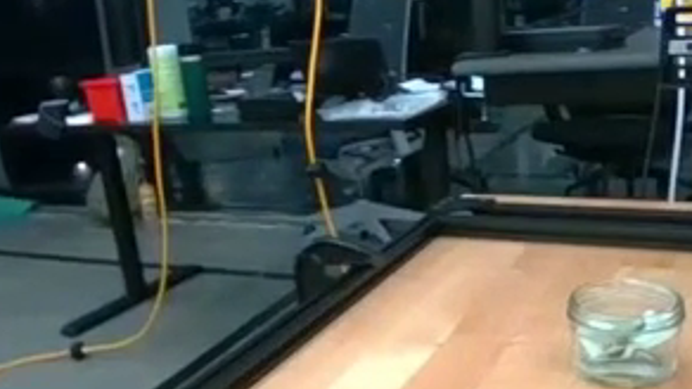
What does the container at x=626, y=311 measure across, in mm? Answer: Approx. 64 mm.
